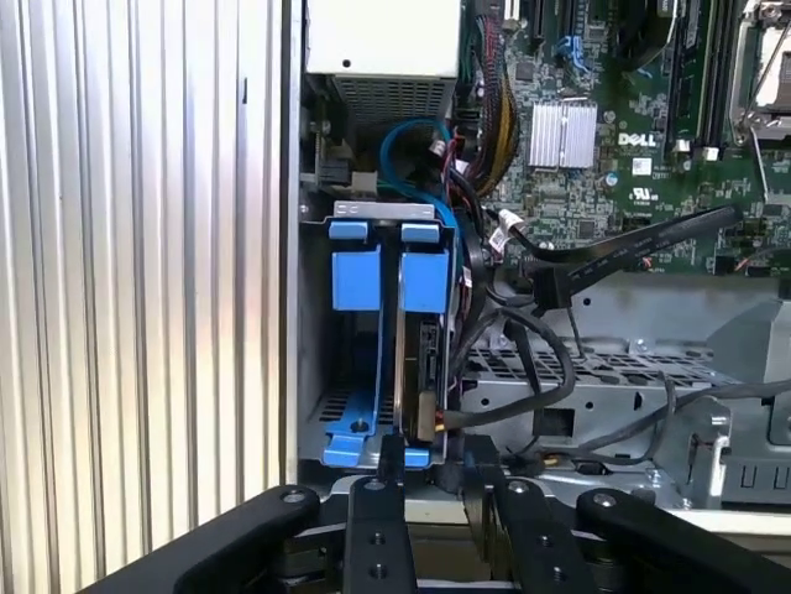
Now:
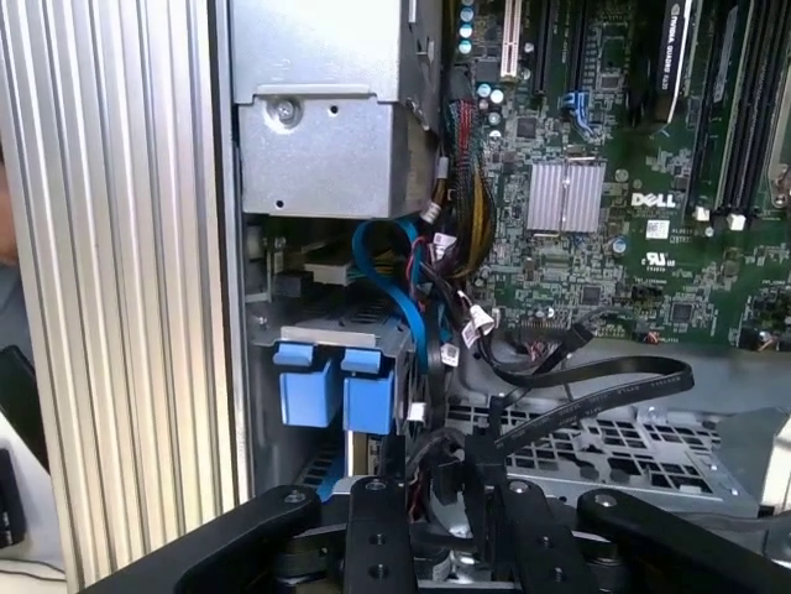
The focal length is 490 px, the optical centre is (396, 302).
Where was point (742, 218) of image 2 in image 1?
[715, 150]
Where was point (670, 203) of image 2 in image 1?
[651, 142]
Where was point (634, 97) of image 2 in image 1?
[628, 32]
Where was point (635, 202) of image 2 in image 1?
[622, 141]
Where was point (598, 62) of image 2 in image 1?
[586, 15]
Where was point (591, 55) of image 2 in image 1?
[580, 8]
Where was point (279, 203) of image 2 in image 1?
[346, 63]
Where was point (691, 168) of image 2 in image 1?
[668, 111]
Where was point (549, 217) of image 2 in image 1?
[548, 153]
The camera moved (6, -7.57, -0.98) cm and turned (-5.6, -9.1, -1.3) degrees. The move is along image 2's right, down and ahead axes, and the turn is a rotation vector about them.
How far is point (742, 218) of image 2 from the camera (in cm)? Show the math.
In image 1: (715, 150)
Lens distortion: small
Corrected for the turn = (715, 150) rotated by (5.6, 9.1, 1.3) degrees = (861, 80)
Disparity in y = 80 - 218 = -138 px
Pixels from centre = 80 - 302 = -222 px
Depth = (focal length * move down - pixels from centre * move ahead) / disparity = (490 * (-7.57) - (-222) * (-0.98)) / (-138) = (-3709.3 - 217.56) / (-138) = -3926.86 / (-138) = 28.5 cm
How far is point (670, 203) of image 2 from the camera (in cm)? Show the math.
In image 1: (651, 142)
Lens distortion: small
Corrected for the turn = (651, 142) rotated by (5.6, 9.1, 1.3) degrees = (778, 74)
Disparity in y = 74 - 203 = -129 px
Pixels from centre = 74 - 302 = -228 px
Depth = (focal length * move down - pixels from centre * move ahead) / disparity = (490 * (-7.57) - (-228) * (-0.98)) / (-129) = (-3709.3 - 223.44) / (-129) = -3932.74 / (-129) = 30.5 cm
